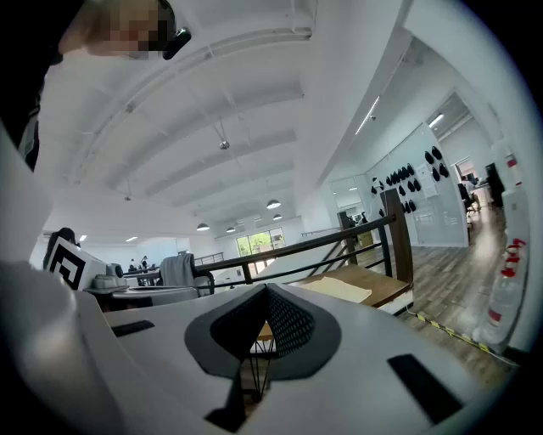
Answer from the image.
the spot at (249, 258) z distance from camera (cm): 114.3
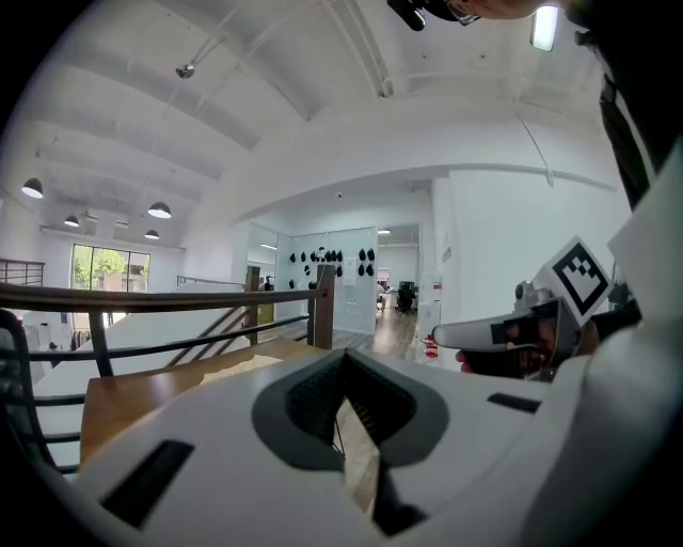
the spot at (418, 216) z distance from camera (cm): 304.6
